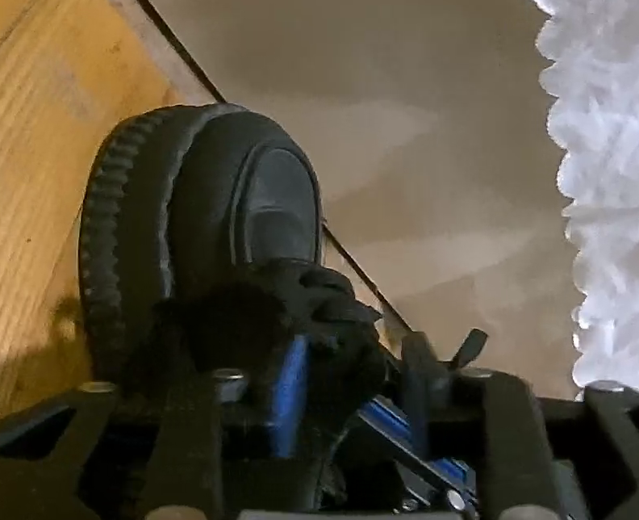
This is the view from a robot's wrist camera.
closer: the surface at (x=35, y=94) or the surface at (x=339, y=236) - the surface at (x=35, y=94)
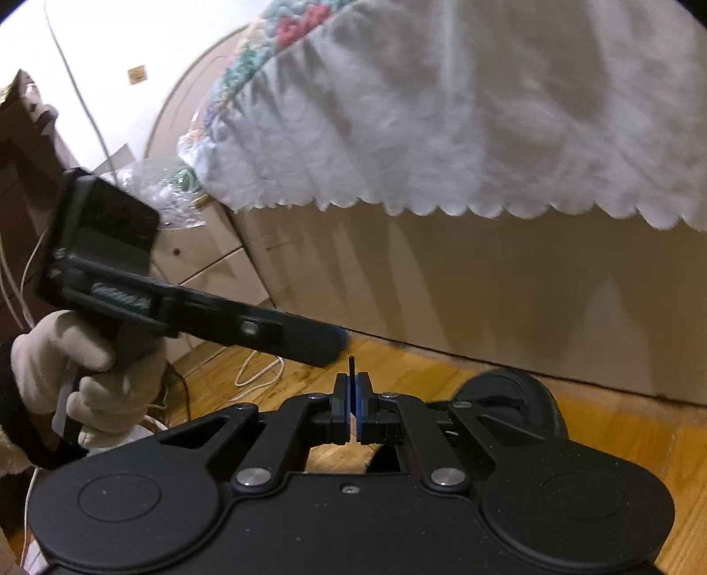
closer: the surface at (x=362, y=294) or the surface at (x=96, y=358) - the surface at (x=96, y=358)
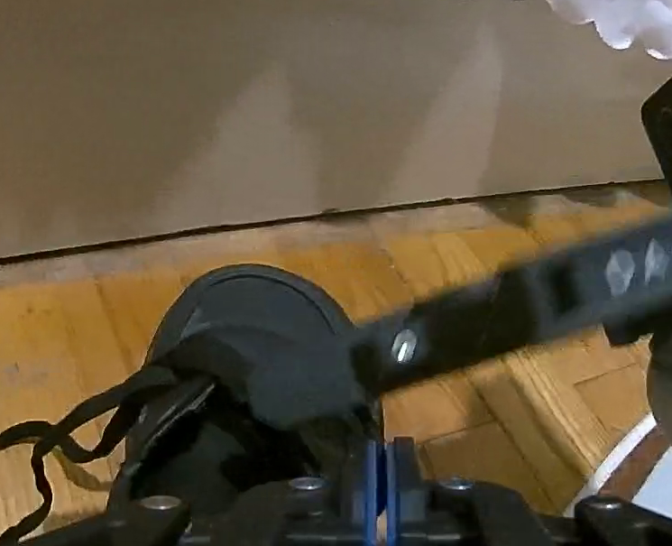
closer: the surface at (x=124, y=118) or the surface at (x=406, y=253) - the surface at (x=124, y=118)
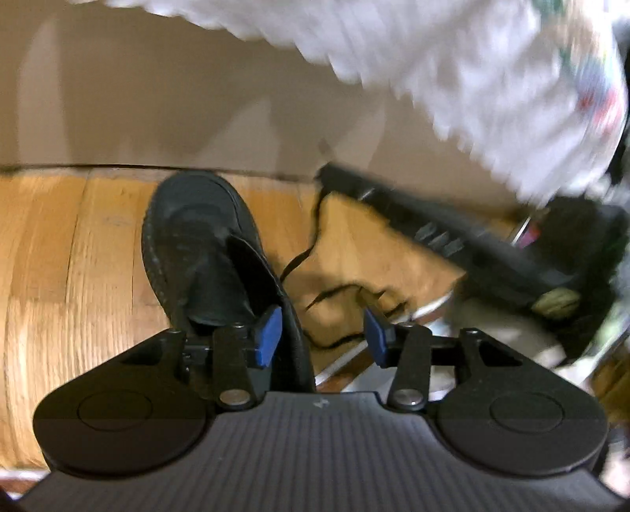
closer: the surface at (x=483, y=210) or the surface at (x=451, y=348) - the surface at (x=451, y=348)
